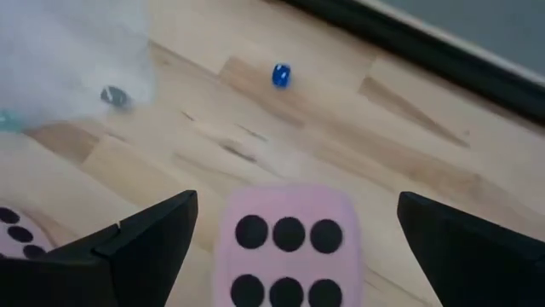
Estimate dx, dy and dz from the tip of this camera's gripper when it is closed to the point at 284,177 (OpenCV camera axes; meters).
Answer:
(0.000, 0.001, 0.120)

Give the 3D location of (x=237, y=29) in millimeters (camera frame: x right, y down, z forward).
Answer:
(-33, -118, 260)

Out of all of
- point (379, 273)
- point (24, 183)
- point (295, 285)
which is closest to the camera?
point (295, 285)

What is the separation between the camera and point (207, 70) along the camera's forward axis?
251 mm

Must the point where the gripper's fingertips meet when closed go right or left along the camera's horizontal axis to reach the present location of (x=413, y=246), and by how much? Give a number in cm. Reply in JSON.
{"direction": "right", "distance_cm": 3.9}

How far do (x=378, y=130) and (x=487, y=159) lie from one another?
9.2 cm

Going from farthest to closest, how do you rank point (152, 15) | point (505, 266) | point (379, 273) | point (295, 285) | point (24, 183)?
point (152, 15), point (24, 183), point (379, 273), point (295, 285), point (505, 266)

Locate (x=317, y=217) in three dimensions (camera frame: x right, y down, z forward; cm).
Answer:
(2.3, 3.2, 14.3)

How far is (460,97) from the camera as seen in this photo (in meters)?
0.240

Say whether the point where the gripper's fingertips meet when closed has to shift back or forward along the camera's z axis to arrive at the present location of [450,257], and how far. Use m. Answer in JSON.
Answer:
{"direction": "back", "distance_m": 0.030}

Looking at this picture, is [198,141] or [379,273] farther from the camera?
[198,141]

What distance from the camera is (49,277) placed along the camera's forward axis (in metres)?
0.045

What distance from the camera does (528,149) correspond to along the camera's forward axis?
0.750 feet

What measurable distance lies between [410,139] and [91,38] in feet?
1.003

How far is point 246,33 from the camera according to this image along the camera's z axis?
0.259 meters

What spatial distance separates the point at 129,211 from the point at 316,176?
0.157 meters

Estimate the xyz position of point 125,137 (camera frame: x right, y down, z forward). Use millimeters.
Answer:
(-128, -15, 239)

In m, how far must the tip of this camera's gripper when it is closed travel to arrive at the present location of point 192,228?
0.042

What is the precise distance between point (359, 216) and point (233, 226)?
119 mm

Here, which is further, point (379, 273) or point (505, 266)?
point (379, 273)

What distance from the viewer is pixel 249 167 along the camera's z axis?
23.2cm

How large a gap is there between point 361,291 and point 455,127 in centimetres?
17.3

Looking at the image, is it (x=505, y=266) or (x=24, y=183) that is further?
(x=24, y=183)

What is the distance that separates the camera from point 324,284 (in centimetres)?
13.5

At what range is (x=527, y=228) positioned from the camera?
21.6 cm

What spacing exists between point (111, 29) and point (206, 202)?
0.628 feet

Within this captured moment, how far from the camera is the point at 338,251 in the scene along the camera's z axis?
139mm
